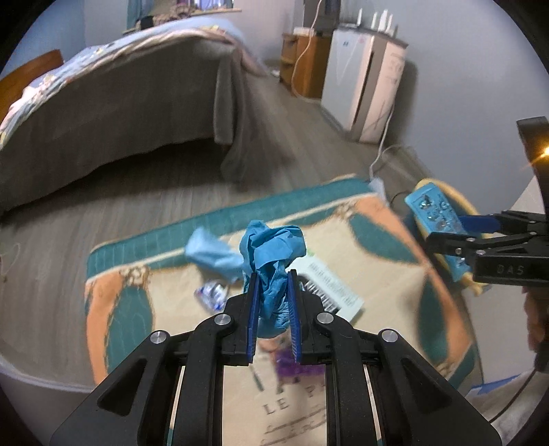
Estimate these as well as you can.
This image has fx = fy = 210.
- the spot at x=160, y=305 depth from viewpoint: 214 millimetres
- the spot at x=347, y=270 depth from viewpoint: 263 millimetres
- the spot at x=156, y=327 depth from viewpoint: 198 millimetres
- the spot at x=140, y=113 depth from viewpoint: 471 millimetres
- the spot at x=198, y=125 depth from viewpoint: 546 millimetres
